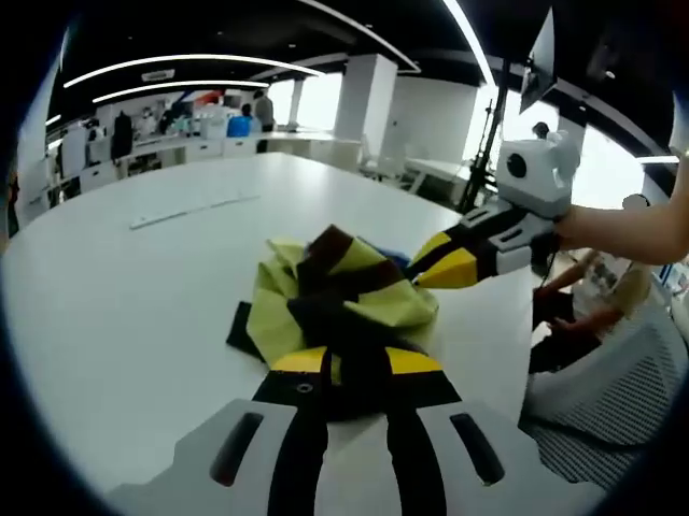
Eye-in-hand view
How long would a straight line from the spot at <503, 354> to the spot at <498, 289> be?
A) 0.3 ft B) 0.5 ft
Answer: B
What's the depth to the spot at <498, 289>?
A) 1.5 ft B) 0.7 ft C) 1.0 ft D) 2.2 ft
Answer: C
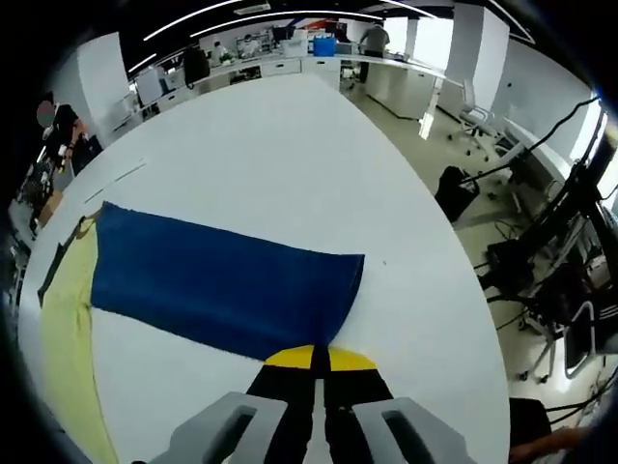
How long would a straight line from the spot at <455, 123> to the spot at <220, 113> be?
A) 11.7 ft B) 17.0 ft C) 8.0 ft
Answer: A
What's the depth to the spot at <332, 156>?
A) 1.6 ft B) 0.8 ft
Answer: B
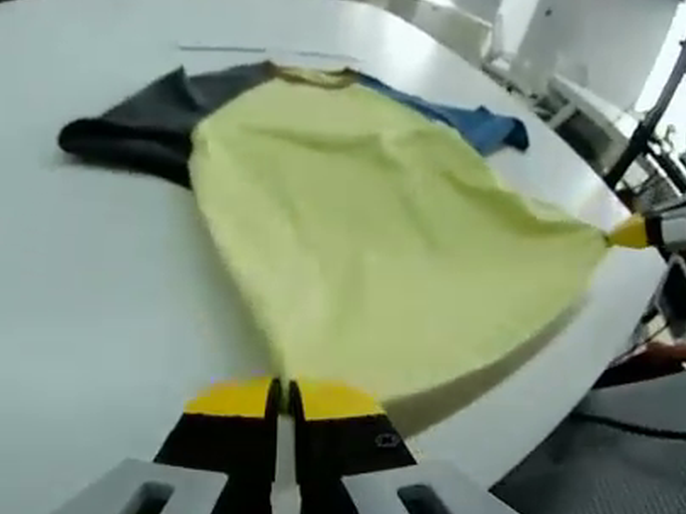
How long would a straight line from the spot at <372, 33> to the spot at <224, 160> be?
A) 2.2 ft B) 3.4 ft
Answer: A
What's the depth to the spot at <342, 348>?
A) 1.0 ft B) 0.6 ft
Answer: B
